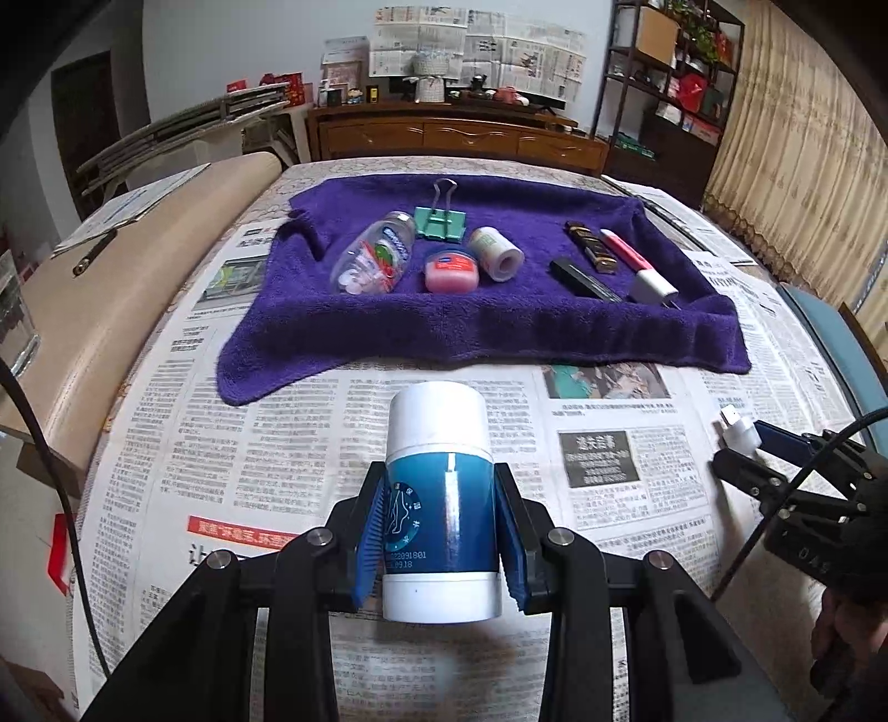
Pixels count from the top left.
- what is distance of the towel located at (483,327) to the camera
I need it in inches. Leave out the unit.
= 6.8
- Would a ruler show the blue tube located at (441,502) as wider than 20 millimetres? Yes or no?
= yes
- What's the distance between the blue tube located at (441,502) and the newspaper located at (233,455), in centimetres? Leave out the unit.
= 11.7
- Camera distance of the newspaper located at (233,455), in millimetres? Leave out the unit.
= 146
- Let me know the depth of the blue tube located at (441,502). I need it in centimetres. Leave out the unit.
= 9.0
